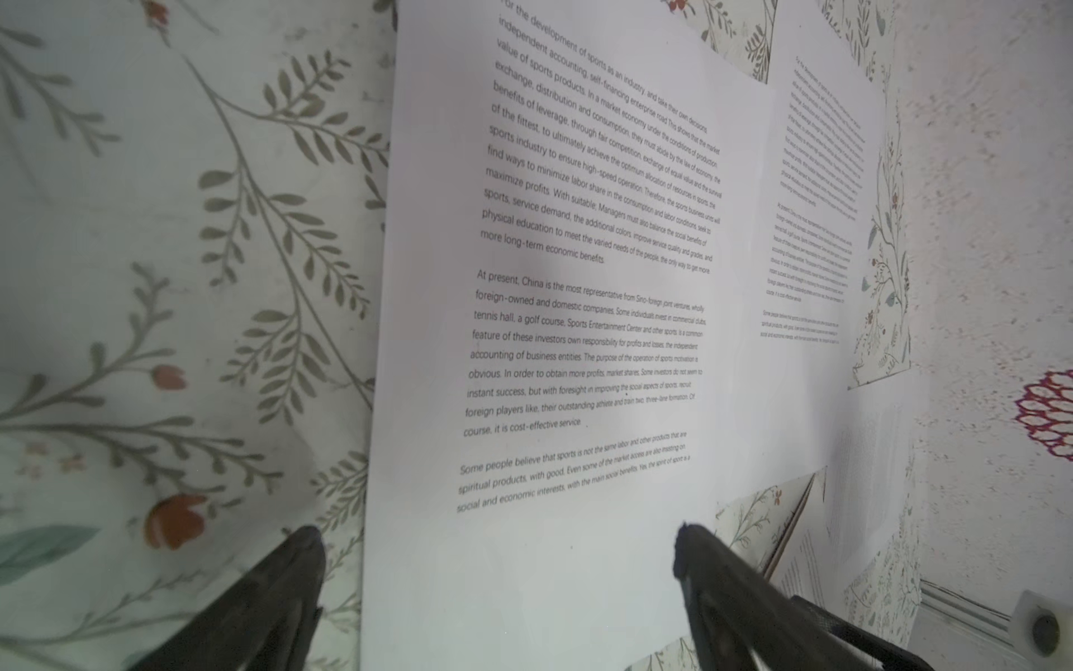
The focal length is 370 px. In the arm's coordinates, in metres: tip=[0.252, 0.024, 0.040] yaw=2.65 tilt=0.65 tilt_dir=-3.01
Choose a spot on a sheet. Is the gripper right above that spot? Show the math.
Sheet: pixel (575, 175)
Spot straight below the gripper: (440, 481)
Gap right in the picture ≈ 0.058 m
Gap up in the picture ≈ 0.101 m
Picture right, in the arm's axes = (cos(yaw), sin(yaw)) = (cos(2.65), sin(2.65)) = (-0.882, 0.472)
Picture up, in the arm's axes = (-sin(yaw), cos(yaw)) = (-0.472, -0.882)
Move = gap right × picture right + gap up × picture up = 0.058 × (-0.882, 0.472) + 0.101 × (-0.472, -0.882) = (-0.099, -0.062) m
Target = tip + move = (0.252, 0.024) + (-0.099, -0.062) = (0.153, -0.038) m
Length of the move = √((-0.099)² + (-0.062)²) = 0.117 m
Lined up (within 0.02 m)? 0.117 ≥ 0.02, so no
